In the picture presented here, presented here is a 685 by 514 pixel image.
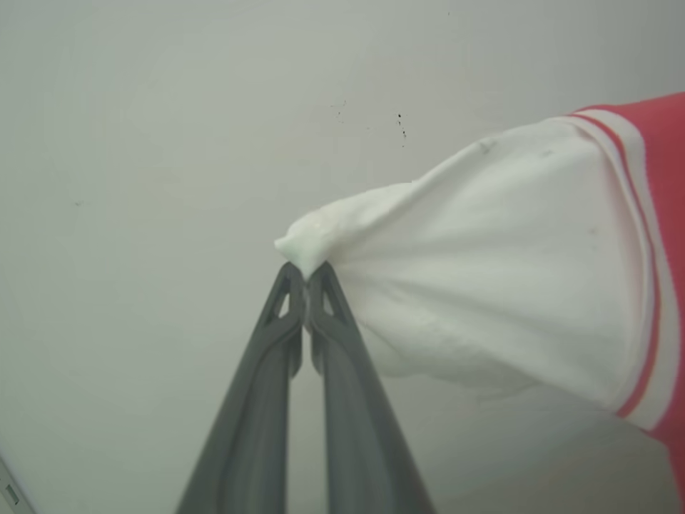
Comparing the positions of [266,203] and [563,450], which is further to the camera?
[563,450]

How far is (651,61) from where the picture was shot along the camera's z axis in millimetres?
521

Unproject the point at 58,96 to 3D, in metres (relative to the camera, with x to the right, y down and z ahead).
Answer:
(-0.374, -0.212, 0.419)

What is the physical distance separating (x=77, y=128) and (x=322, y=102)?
0.357 meters

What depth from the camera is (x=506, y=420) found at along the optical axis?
59.9 cm

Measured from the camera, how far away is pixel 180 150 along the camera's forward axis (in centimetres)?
49.2

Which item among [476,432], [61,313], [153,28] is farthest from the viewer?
[476,432]

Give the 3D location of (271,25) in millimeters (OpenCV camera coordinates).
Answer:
(-99, -323, 468)

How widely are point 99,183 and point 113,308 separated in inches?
7.68

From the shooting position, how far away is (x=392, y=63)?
49.6 cm

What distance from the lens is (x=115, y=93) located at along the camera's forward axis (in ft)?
1.521

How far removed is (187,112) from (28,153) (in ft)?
0.743

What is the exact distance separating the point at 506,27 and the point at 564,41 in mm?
91

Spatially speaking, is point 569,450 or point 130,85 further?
point 569,450

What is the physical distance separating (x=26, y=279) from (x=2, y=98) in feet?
0.882

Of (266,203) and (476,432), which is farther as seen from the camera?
(476,432)

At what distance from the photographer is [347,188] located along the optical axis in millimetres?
522

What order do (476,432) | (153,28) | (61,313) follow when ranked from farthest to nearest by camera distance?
(476,432) > (61,313) > (153,28)

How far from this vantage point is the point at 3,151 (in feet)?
1.373

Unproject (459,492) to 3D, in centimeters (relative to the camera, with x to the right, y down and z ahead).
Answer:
(20.1, 40.7, 61.8)

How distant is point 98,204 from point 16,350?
286 mm

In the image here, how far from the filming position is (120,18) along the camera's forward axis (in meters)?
0.409

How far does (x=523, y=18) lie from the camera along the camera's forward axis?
1.621 ft
